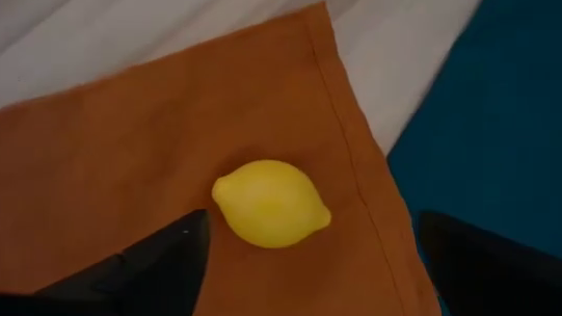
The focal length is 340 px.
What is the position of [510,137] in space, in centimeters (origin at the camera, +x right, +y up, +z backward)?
(16.3, 1.4, -23.5)

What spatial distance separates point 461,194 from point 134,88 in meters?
0.212

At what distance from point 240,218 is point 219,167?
0.034m

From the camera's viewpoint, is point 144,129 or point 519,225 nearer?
point 144,129

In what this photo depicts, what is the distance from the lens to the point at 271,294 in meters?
0.183

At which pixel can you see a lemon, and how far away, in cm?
(270, 203), 15.8 cm

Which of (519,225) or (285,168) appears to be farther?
(519,225)

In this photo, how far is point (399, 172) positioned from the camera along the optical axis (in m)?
0.213

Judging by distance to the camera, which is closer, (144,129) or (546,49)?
(144,129)

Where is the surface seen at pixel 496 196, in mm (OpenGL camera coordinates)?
(151, -27, -232)

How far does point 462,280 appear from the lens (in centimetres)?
8.3

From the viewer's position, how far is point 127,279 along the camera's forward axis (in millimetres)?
62

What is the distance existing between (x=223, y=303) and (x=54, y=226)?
0.090 m

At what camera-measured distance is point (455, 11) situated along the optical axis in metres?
0.226

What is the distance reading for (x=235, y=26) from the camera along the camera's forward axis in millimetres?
189

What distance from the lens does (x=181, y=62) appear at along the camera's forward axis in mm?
178

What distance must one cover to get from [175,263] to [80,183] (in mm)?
109

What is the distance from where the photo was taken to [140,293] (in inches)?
2.55
